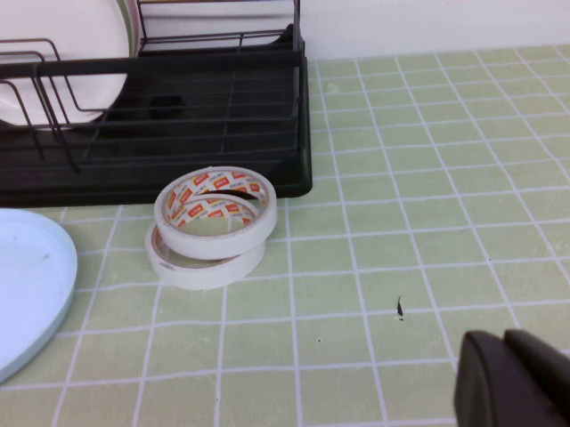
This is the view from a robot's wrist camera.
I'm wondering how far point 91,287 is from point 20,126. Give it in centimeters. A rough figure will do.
21 cm.
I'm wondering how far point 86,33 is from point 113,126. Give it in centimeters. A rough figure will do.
9 cm.
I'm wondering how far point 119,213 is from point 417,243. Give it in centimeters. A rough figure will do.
26 cm.
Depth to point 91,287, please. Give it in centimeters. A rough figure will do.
41 cm.
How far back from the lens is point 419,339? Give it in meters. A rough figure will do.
0.37 m.
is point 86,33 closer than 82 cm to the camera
Yes.
